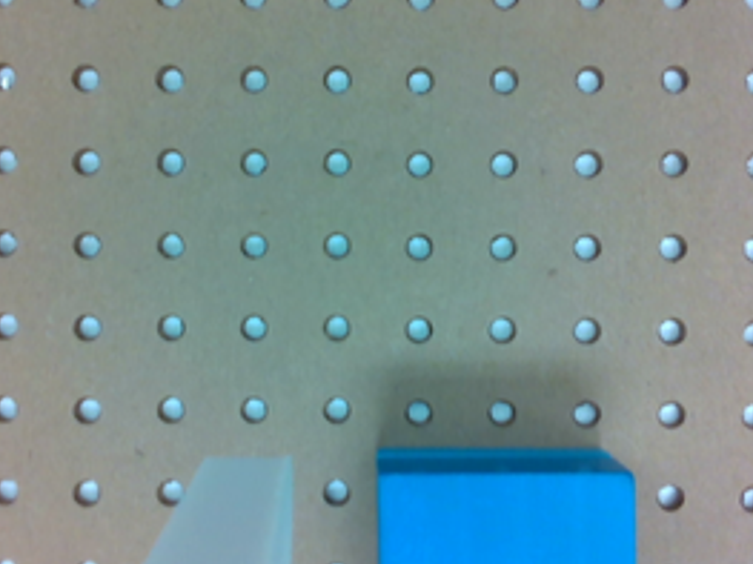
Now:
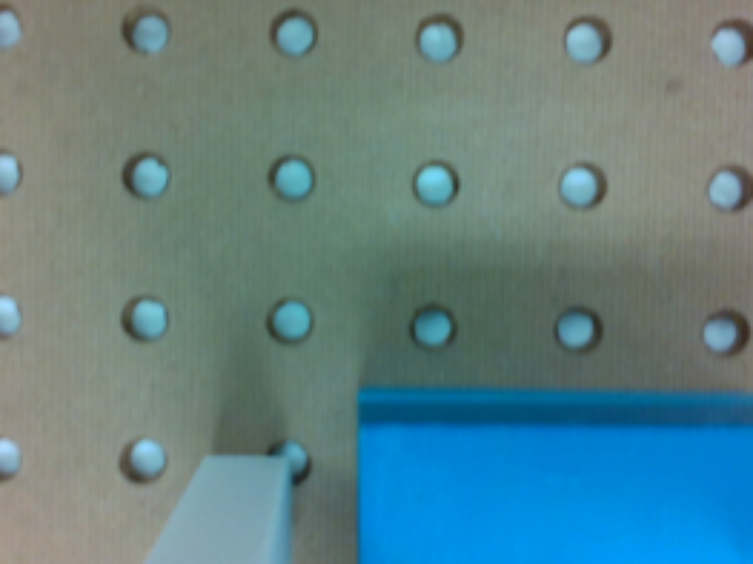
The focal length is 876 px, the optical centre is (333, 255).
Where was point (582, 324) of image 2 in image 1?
[505, 409]
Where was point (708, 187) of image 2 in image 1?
[574, 329]
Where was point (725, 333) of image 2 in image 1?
[588, 413]
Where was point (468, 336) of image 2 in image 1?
[439, 417]
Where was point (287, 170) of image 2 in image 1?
[333, 322]
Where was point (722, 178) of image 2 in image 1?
[583, 324]
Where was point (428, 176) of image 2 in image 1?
[414, 324]
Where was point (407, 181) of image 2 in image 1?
[403, 328]
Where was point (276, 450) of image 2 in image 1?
[329, 485]
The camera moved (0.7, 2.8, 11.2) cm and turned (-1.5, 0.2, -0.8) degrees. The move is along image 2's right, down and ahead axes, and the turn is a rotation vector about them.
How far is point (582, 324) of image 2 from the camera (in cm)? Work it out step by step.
In image 1: (505, 409)
Lens distortion: small
With the camera's turn undone = (505, 409) rotated by (1.5, -0.2, 0.8) degrees = (499, 388)
Shift in x = 499 - 582 = -83 px
Pixels from centre = 499 - 333 = 166 px
Depth = (focal length * move right - pixels from centre * move ahead) / shift = (876 * 0.7 - 166 * 11.2) / (-83) = (613.2 - 1859.2) / (-83) = -1246 / (-83) = 15.0 cm
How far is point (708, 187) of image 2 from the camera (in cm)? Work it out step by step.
In image 1: (574, 329)
Lens distortion: small
With the camera's turn undone = (574, 329) rotated by (1.5, -0.2, 0.8) degrees = (569, 309)
Shift in x = 569 - 708 = -139 px
Pixels from centre = 569 - 333 = 236 px
Depth = (focal length * move right - pixels from centre * move ahead) / shift = (876 * 0.7 - 236 * 11.2) / (-139) = (613.2 - 2643.2) / (-139) = -2030 / (-139) = 14.6 cm
